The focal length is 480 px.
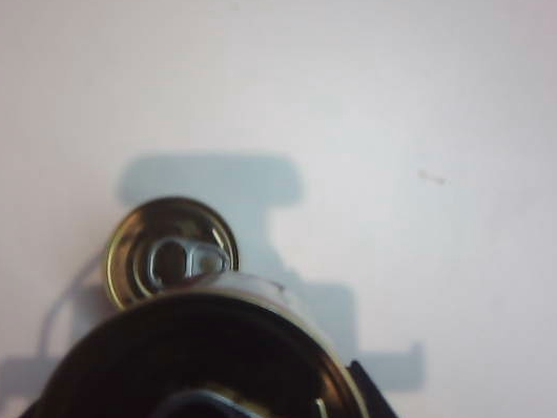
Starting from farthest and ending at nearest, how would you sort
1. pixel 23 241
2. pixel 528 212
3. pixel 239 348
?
pixel 528 212, pixel 23 241, pixel 239 348

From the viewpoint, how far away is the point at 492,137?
25.2cm

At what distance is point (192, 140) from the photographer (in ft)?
0.78

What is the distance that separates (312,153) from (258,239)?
52 millimetres

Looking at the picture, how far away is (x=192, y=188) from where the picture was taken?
0.23 metres

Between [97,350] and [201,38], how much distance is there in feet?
0.67

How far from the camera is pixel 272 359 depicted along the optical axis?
78mm

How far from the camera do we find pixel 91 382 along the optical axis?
0.08 meters

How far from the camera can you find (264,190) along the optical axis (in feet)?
0.78

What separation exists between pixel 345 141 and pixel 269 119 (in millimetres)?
40

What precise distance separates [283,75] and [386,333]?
13.9 cm

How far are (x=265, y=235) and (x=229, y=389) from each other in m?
0.16

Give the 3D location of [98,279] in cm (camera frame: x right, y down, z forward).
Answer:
(-8.4, 3.3, 22.3)

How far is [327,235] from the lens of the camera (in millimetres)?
235

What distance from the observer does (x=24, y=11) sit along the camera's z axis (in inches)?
9.65

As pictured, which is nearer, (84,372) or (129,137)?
(84,372)

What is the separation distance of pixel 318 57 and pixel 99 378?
211 mm

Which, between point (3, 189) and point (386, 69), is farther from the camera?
point (386, 69)

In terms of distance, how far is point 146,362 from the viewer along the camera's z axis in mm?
79

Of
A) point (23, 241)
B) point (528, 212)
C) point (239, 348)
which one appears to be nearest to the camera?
point (239, 348)

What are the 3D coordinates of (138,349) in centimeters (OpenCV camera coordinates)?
(-2.3, 2.3, 7.9)

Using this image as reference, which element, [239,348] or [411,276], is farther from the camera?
[411,276]

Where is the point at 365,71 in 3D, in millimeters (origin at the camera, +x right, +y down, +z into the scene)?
(46, -73, 253)
